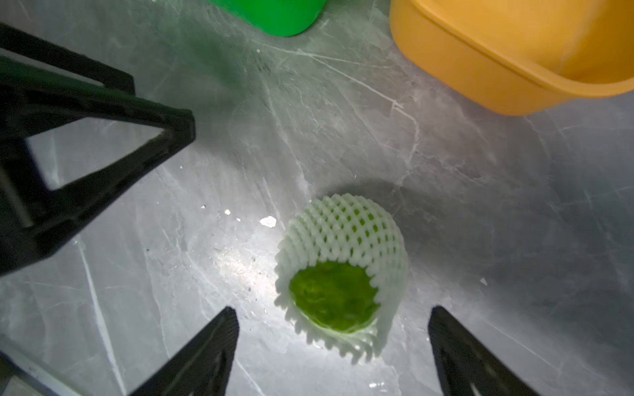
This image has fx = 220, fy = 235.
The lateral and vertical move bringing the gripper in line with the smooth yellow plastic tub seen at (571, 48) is 7 inches to the right and 4 inches up.
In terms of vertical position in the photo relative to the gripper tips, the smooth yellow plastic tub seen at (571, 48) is further up.
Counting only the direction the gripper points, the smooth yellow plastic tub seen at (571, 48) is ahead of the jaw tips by 5 inches.
